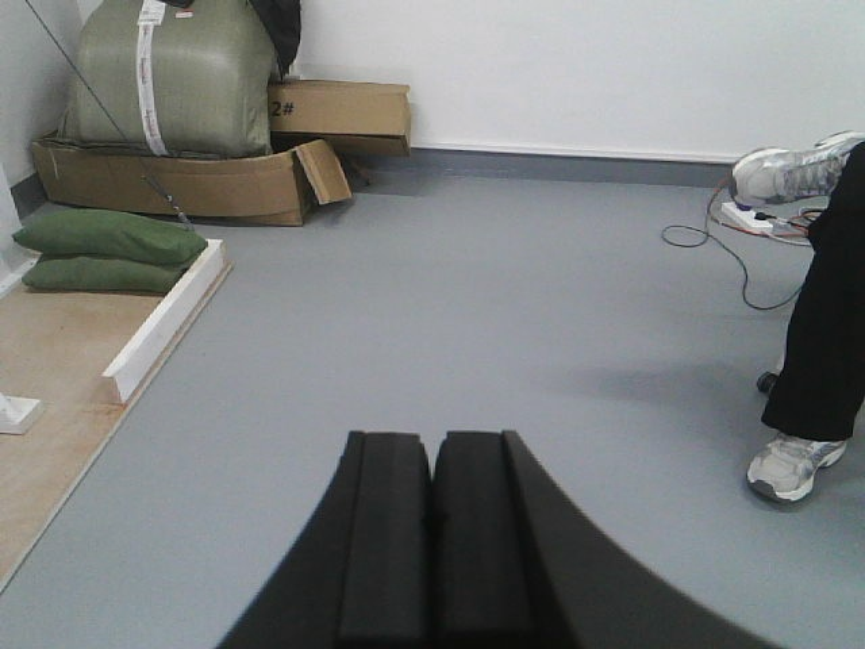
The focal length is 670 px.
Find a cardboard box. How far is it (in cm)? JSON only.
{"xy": [365, 118], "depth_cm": 238.9}
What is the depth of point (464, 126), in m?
2.673
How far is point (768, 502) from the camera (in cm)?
131.7
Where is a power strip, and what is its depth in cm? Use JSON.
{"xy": [746, 219], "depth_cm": 240.4}
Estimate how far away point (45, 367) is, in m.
1.616
